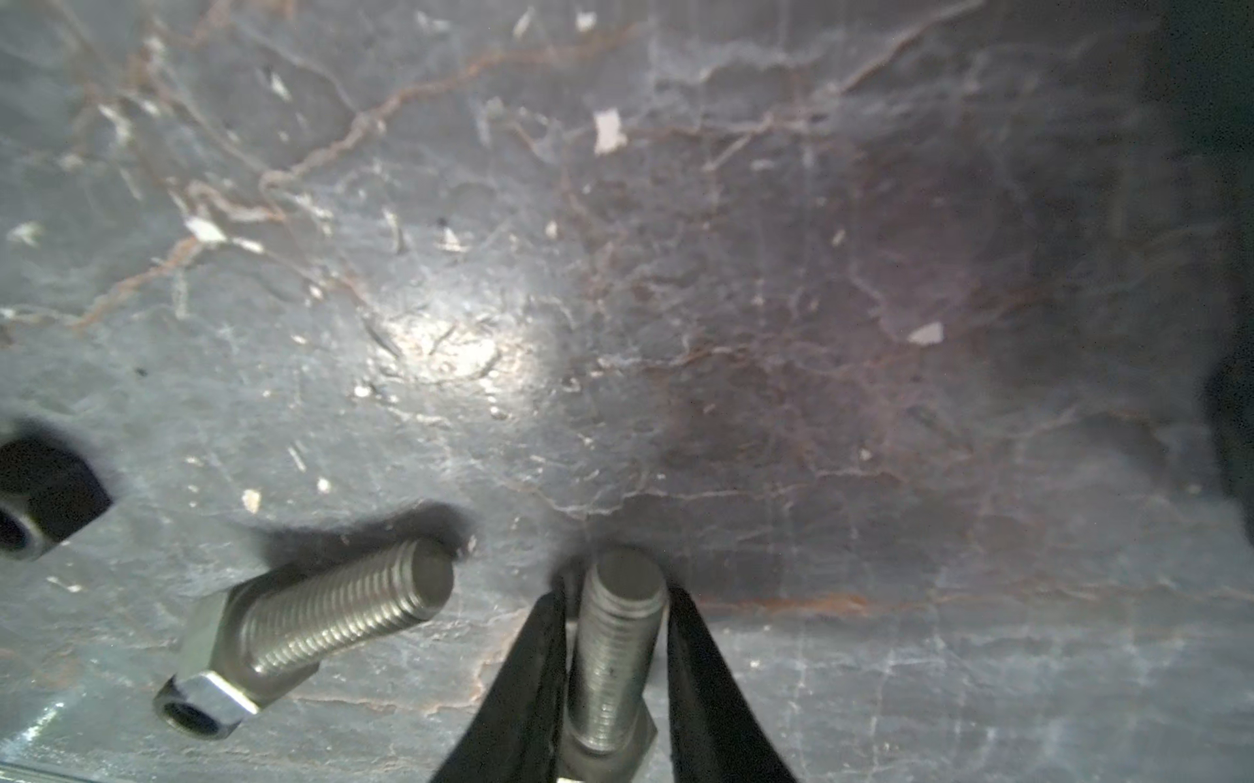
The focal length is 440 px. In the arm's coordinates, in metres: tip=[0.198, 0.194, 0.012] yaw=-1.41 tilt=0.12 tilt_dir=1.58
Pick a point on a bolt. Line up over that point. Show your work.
Bolt: pixel (263, 629)
Where the gripper would land: (611, 626)
Error right in the picture ≈ -0.068 m
Error up in the picture ≈ 0.006 m
Picture right, in the arm's axes = (cos(yaw), sin(yaw)) = (cos(-1.41), sin(-1.41)) = (0.160, -0.987)
Picture up, in the arm's axes = (-sin(yaw), cos(yaw)) = (0.987, 0.160)
Move = error right · picture right + error up · picture up = -0.068 · (0.160, -0.987) + 0.006 · (0.987, 0.160) = (-0.005, 0.068) m
Goal = tip + move = (0.198, 0.194) + (-0.005, 0.068) = (0.193, 0.262) m
Distance to move = √((-0.005)² + 0.068²) = 0.068 m
Already lined up (within 0.02 m)? 0.068 ≥ 0.02, so no
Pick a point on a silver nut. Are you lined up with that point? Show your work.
Silver nut: pixel (215, 691)
Where the gripper would land: (611, 626)
Error right in the picture ≈ -0.074 m
Error up in the picture ≈ -0.001 m
Picture right, in the arm's axes = (cos(yaw), sin(yaw)) = (cos(-1.41), sin(-1.41)) = (0.160, -0.987)
Picture up, in the arm's axes = (-sin(yaw), cos(yaw)) = (0.987, 0.160)
Move = error right · picture right + error up · picture up = -0.074 · (0.160, -0.987) + (-0.001) · (0.987, 0.160) = (-0.013, 0.073) m
Goal = tip + move = (0.198, 0.194) + (-0.013, 0.073) = (0.185, 0.267) m
Distance to move = √((-0.013)² + 0.073²) = 0.074 m
Lined up (within 0.02 m)? 0.074 ≥ 0.02, so no
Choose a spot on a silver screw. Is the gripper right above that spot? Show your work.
Silver screw: pixel (624, 583)
Where the gripper would land: (611, 626)
Error right in the picture ≈ 0.003 m
Error up in the picture ≈ 0.018 m
Picture right, in the arm's axes = (cos(yaw), sin(yaw)) = (cos(-1.41), sin(-1.41)) = (0.160, -0.987)
Picture up, in the arm's axes = (-sin(yaw), cos(yaw)) = (0.987, 0.160)
Move = error right · picture right + error up · picture up = 0.003 · (0.160, -0.987) + 0.018 · (0.987, 0.160) = (0.018, 0.000) m
Goal = tip + move = (0.198, 0.194) + (0.018, 0.000) = (0.216, 0.194) m
Distance to move = √(0.018² + 0.000²) = 0.018 m
Lined up (within 0.02 m)? 0.018 < 0.02, so yes
